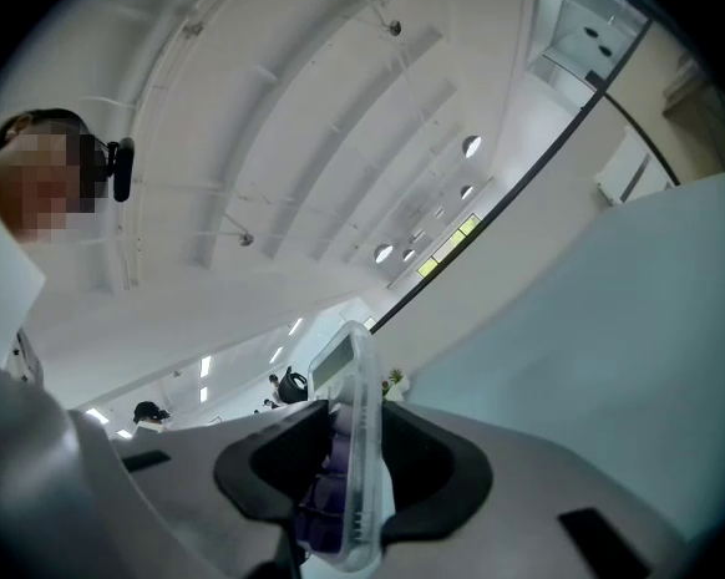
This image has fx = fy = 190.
Q1. Depth reading at the spot at (236,243)?
A1. The depth is 2.73 m.

Q2. How far into the scene is the spot at (335,167), counting from the camera?
A2. About 3.17 m.

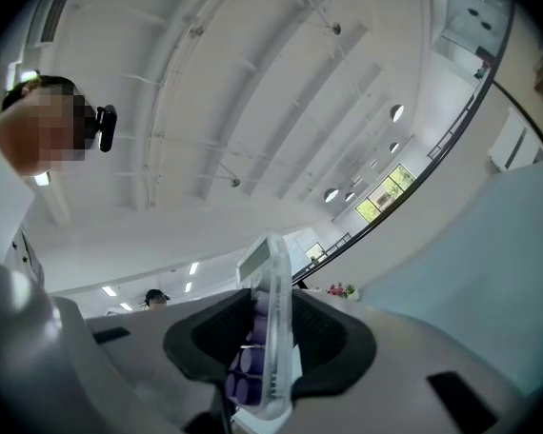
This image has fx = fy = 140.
Q3. Depth reading at the spot at (312,104)?
A3. The depth is 2.77 m.

Q4. How far into the scene is the spot at (148,205), counting from the camera?
A4. About 2.10 m.

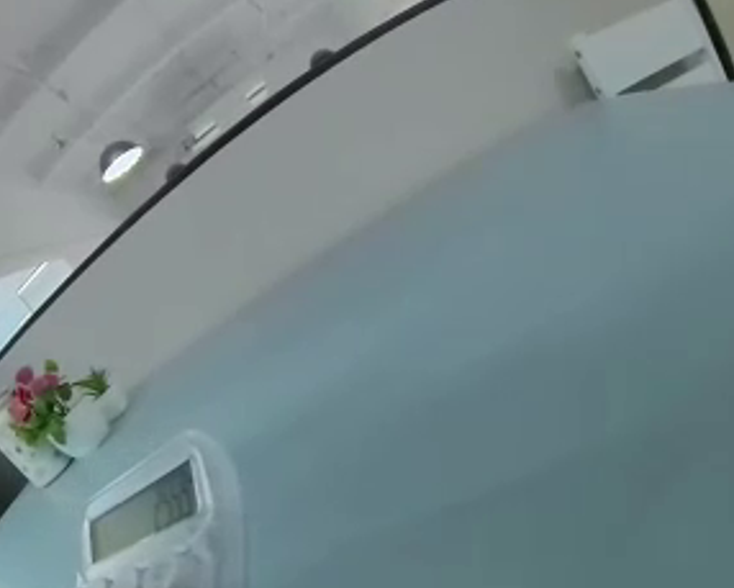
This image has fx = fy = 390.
Q5. Depth reading at the spot at (360,406)?
A5. The depth is 0.25 m.

Q6. How far into the scene is the spot at (547,314), counting from the camera?
A6. About 0.25 m.

